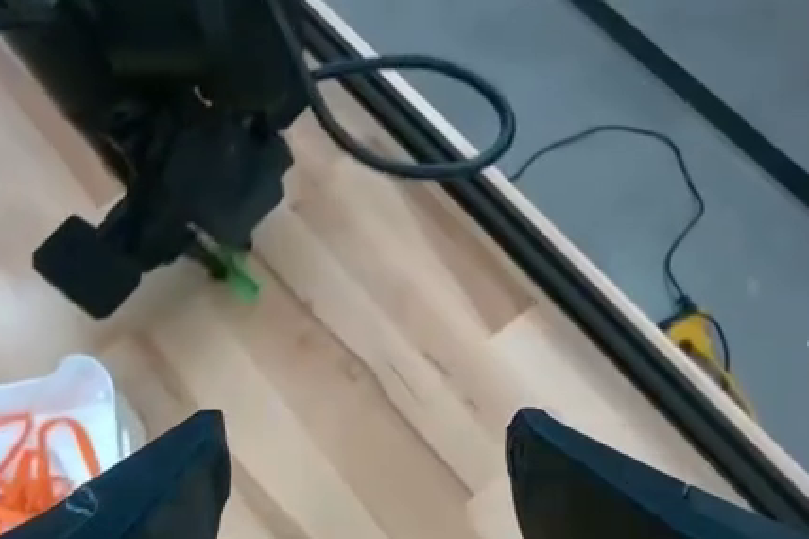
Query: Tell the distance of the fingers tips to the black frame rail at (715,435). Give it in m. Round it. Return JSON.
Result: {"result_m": 0.35}
